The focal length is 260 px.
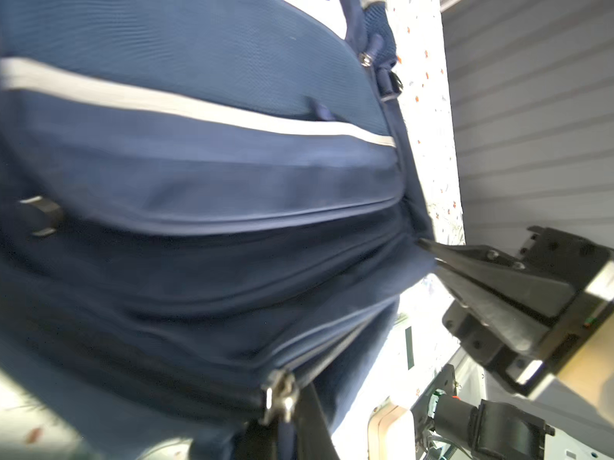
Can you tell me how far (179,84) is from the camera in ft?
0.33

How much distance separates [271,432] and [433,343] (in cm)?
51.5

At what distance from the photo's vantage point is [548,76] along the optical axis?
544 mm

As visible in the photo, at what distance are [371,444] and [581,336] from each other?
0.955ft

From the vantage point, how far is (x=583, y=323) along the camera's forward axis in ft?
0.53

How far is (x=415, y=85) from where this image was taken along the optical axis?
0.49 metres

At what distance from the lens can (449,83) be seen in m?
0.66

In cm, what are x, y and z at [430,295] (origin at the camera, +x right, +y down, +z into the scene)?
(22.4, 11.3, 49.7)

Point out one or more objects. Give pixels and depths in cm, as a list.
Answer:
- metal zip slider [280, 396]: 7.4 cm

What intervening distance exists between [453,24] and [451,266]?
0.71 metres

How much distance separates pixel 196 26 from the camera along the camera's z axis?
109 mm

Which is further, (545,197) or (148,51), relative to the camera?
(545,197)

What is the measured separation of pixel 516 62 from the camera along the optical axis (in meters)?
0.57

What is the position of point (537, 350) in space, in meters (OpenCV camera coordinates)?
(0.133, 0.066, 0.163)

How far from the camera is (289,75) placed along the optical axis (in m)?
0.14

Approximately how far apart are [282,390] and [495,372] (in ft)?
0.61

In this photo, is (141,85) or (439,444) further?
(439,444)

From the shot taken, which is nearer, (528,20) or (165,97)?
(165,97)
